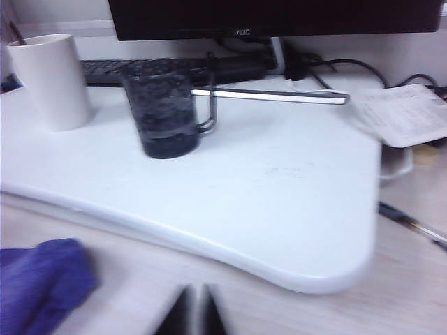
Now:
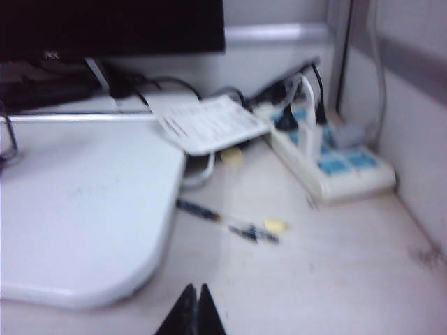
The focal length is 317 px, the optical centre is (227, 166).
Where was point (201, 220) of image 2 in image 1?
[393, 223]
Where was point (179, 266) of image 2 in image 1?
[373, 270]
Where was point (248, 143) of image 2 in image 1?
[443, 142]
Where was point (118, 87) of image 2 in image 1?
[293, 68]
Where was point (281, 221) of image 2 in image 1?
out of view
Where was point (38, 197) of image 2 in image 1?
[237, 168]
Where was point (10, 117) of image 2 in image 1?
[197, 90]
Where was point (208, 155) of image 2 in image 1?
[404, 149]
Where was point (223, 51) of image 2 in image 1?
[433, 31]
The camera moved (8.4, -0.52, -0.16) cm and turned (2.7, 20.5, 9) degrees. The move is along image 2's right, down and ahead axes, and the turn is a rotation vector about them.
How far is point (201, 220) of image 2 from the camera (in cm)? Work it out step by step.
Same point in image 1: (393, 223)
Lens distortion: small
Without the rotation = (393, 223) rotated by (-2.7, -20.5, -9) degrees = (275, 216)
Disparity in x = 275 - 201 = 74 px
Pixels from centre = 275 - 227 = 48 px
Depth = (focal length · move right - pixels from centre · move ahead) / disparity = (317 · 8.4 - 48 · (-0.16)) / 74 = (2662.8 - (-7.68)) / 74 = 2670.48 / 74 = 36.1 cm
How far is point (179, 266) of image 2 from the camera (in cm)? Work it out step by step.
Same point in image 1: (373, 270)
Lens distortion: small
Without the rotation = (373, 270) rotated by (-2.7, -20.5, -9) degrees = (266, 262)
Disparity in x = 266 - 179 = 87 px
Pixels from centre = 266 - 227 = 39 px
Depth = (focal length · move right - pixels from centre · move ahead) / disparity = (317 · 8.4 - 39 · (-0.16)) / 87 = (2662.8 - (-6.24)) / 87 = 2669.04 / 87 = 30.7 cm
